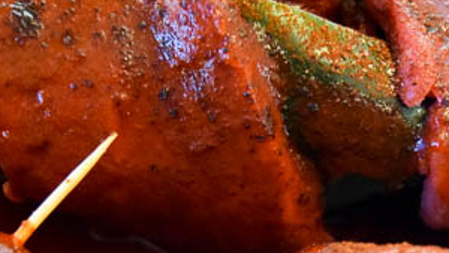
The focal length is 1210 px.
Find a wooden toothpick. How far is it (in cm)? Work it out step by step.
Pixel: (60, 193)
Edges: (14, 243), (115, 133)
Apparent span = sqrt((115 - 14)^2 + (243 - 133)^2) = 149 px
Physical span ≈ 2.4 cm
Distance = focal length * physical span / apparent span = 1210 * 2.4 / 149 = 19.5 cm
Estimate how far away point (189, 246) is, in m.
0.221
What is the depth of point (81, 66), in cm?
19.9
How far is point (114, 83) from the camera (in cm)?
20.0
